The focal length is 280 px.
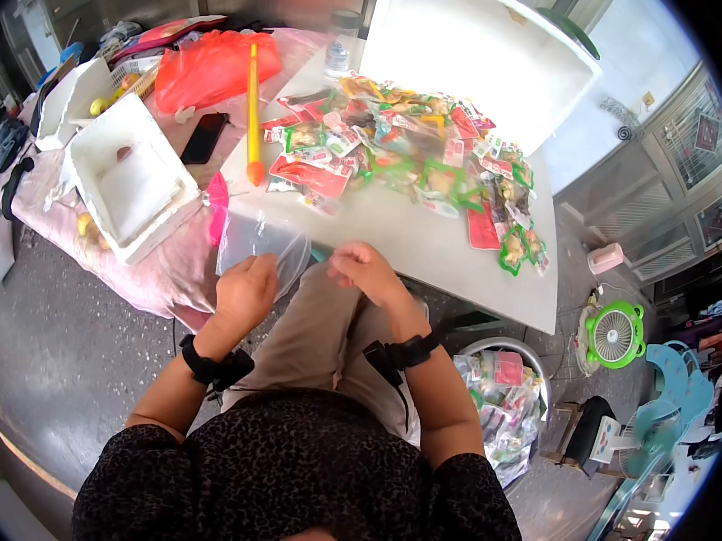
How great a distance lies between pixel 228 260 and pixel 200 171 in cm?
23.6

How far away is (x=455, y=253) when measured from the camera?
51.8cm

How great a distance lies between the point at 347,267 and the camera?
369mm

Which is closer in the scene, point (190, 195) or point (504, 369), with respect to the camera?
point (190, 195)

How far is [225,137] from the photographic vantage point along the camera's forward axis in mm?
545

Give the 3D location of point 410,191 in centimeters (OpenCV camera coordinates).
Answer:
(9.5, -15.0, 50.4)

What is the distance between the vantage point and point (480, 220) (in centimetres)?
54.3

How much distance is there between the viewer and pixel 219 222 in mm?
438

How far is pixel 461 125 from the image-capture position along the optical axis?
0.58 metres

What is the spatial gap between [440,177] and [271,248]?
13.93 inches

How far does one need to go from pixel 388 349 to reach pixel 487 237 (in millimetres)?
330

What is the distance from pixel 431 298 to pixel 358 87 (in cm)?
75.6

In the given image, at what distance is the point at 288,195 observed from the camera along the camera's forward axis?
0.47m

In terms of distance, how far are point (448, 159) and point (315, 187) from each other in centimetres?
28.1

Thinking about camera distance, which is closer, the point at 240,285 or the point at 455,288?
the point at 240,285

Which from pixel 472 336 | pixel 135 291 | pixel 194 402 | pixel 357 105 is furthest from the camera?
pixel 472 336

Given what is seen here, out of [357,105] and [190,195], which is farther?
[357,105]

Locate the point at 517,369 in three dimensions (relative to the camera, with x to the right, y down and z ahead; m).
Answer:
(0.542, 0.332, 0.791)

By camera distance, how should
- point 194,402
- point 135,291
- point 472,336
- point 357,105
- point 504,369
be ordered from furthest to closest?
point 472,336 → point 504,369 → point 357,105 → point 135,291 → point 194,402

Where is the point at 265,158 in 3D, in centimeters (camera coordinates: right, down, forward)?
(-17.9, -21.5, 47.2)

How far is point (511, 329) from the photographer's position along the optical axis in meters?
1.07

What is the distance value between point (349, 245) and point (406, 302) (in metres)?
0.11

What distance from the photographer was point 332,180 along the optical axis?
47.1cm
